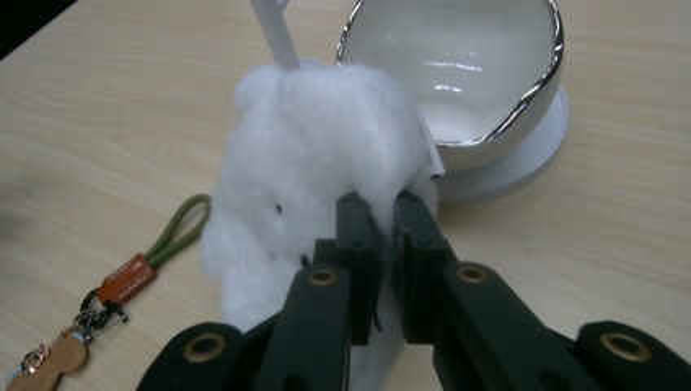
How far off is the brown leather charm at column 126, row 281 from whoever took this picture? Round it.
Roughly 25cm from the viewpoint.
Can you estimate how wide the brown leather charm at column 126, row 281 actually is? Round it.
About 2cm across.
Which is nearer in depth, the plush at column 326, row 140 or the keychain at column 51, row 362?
the plush
